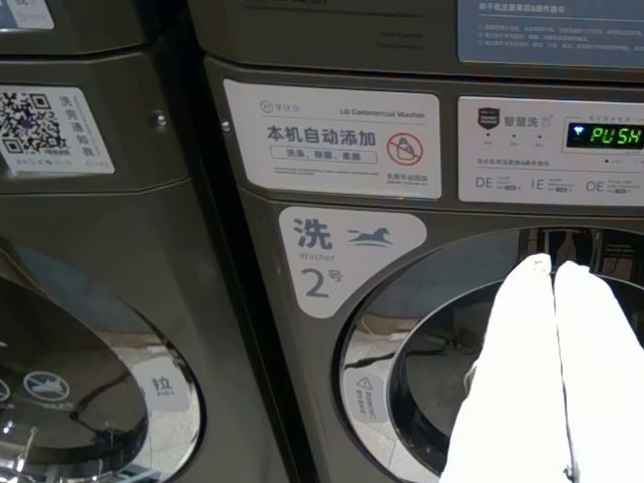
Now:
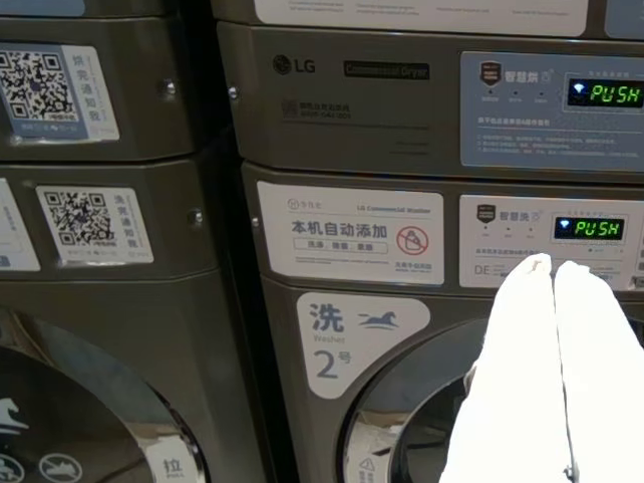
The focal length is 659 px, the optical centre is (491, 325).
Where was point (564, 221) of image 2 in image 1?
[578, 127]
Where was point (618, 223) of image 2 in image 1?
[640, 130]
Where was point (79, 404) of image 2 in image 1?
[55, 322]
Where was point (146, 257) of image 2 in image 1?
[106, 167]
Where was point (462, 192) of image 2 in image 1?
[461, 93]
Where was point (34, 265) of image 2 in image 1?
out of view
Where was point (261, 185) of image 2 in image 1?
[228, 84]
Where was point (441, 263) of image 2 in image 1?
[438, 175]
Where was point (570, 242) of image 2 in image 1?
[584, 151]
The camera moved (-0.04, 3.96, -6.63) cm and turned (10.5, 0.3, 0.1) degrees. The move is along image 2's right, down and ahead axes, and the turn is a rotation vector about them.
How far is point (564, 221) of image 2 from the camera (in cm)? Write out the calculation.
Match in image 1: (578, 127)
Lens distortion: small
Without the rotation = (578, 127) rotated by (-10.5, -0.3, -0.1) degrees = (571, 253)
Shift in y = 253 - 221 = 32 px
Pixels from centre = 253 - 325 = -72 px
Depth = (focal length · move down - pixels from centre · move ahead) / shift = (659 · 3.96 - (-72) · (-6.63)) / 32 = (2609.64 - 477.36) / 32 = 2132.28 / 32 = 66.6 cm
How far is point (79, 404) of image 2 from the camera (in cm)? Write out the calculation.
Match in image 1: (55, 322)
Lens distortion: small
Without the rotation = (55, 322) rotated by (-10.5, -0.3, -0.1) degrees = (43, 445)
Shift in y = 445 - 404 = 41 px
Pixels from centre = 445 - 325 = 120 px
Depth = (focal length · move down - pixels from centre · move ahead) / shift = (659 · 3.96 - 120 · (-6.63)) / 41 = (2609.64 - (-795.6)) / 41 = 3405.24 / 41 = 83.1 cm
